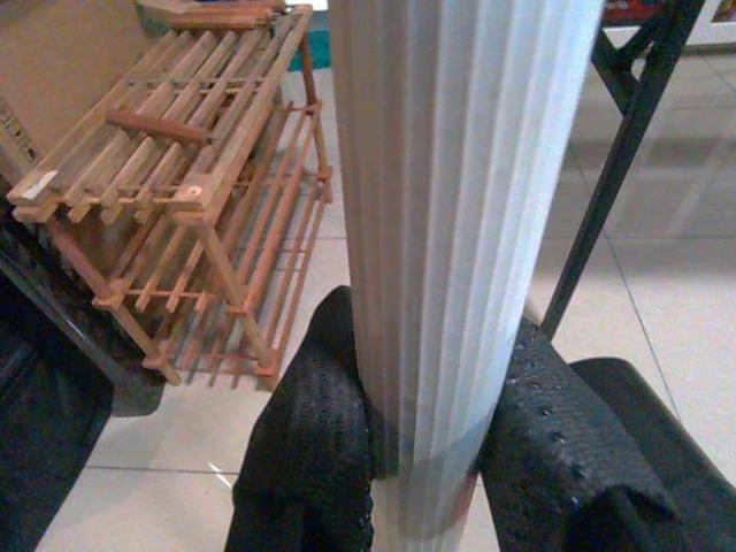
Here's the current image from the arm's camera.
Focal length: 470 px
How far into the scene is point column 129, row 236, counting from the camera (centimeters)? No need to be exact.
It's about 75 cm away.

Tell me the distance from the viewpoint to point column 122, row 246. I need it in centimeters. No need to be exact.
It's 74 cm away.

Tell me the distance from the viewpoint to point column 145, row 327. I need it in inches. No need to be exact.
It's about 31 in away.

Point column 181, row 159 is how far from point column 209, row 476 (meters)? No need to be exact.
I'd say 0.51 m.

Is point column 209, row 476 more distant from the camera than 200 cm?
No

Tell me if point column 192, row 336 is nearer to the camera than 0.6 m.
No

